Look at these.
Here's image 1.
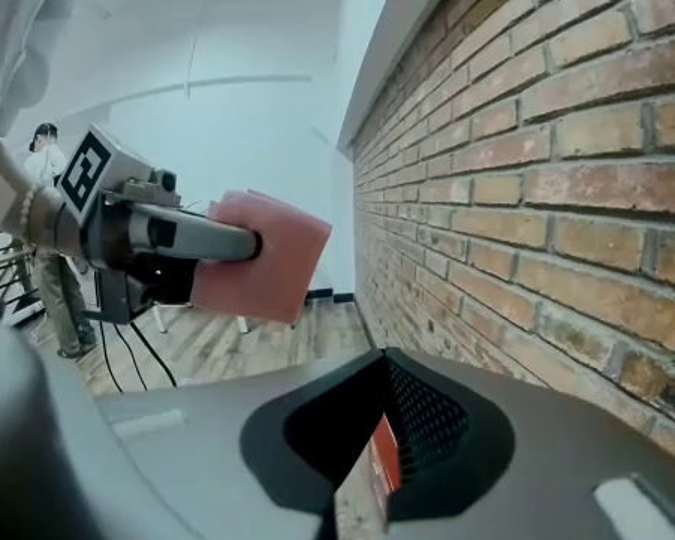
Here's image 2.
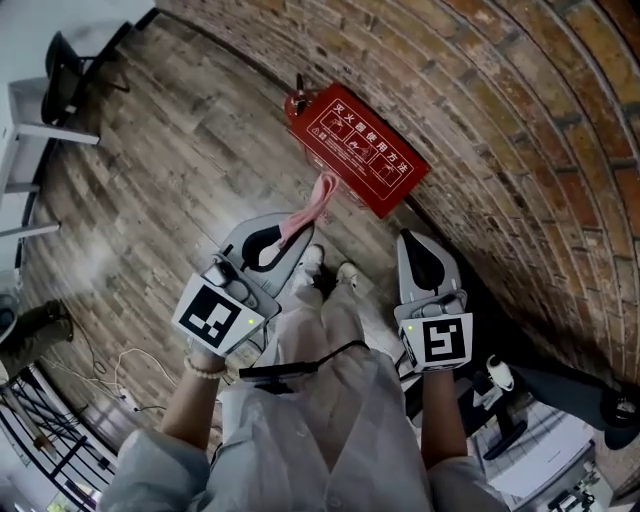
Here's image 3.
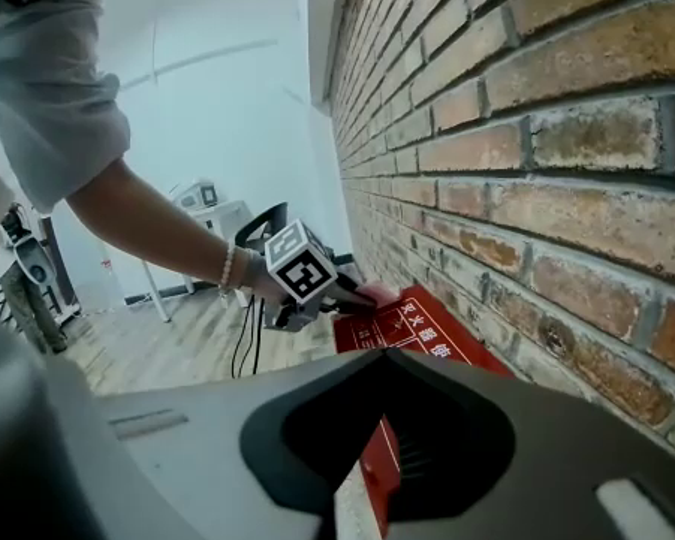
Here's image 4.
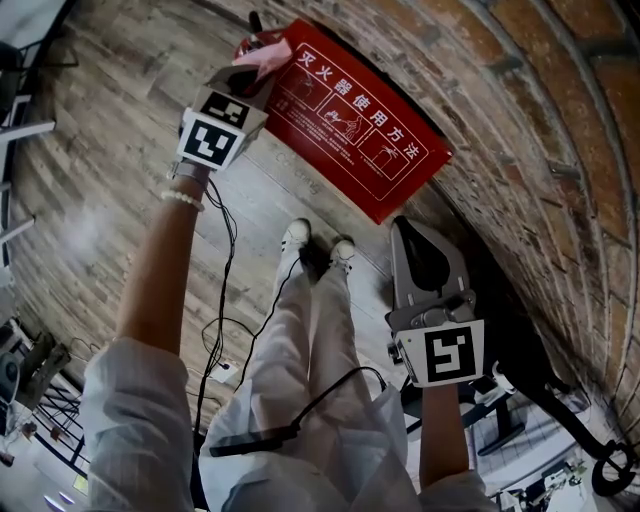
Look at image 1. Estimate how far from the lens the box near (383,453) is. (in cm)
Somewhere near 39.5 cm.
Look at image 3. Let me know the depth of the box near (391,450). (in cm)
The box near (391,450) sits about 19.6 cm away.
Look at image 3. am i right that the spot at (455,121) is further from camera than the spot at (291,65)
nope
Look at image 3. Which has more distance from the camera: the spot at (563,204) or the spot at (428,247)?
The spot at (428,247).
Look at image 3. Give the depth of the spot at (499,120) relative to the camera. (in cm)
Around 15.7 cm.
